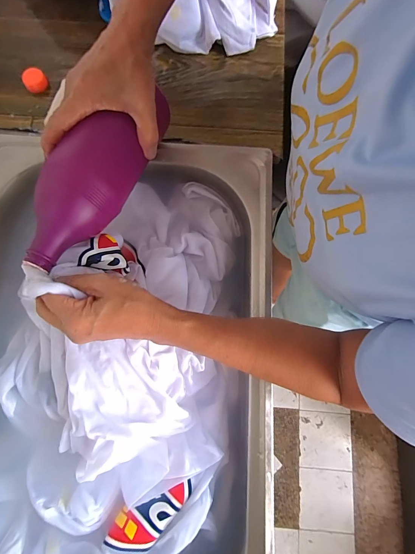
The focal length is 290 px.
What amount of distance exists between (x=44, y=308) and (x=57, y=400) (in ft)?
0.43

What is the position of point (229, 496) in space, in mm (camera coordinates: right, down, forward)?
(25, 264, 333)

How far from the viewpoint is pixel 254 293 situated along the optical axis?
1.206 feet

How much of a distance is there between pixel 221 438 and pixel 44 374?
23.1 centimetres

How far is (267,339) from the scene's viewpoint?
11.68 inches

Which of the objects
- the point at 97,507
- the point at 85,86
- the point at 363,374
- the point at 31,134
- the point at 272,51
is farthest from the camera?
the point at 272,51

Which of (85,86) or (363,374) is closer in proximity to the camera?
(363,374)

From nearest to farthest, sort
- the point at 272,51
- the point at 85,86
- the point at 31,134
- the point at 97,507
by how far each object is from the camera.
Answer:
the point at 85,86, the point at 97,507, the point at 31,134, the point at 272,51

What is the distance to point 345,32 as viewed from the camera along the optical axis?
0.19m

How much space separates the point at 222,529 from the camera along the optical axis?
12.60 inches

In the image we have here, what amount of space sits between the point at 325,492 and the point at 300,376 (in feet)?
3.55

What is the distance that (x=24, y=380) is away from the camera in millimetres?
345

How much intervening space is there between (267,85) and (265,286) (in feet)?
1.01

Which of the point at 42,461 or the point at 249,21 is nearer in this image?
the point at 42,461

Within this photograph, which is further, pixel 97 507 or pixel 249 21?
pixel 249 21

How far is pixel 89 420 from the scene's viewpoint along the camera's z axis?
307mm

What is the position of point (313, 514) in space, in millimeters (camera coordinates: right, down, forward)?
(382, 865, 1021)

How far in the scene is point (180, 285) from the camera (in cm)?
36.1

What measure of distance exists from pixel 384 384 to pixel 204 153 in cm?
34.4

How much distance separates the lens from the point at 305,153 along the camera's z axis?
232 millimetres

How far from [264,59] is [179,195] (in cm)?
25.0

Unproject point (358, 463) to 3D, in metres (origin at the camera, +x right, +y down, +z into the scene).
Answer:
(0.560, 0.699, 1.064)

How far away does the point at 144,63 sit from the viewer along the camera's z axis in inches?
11.11
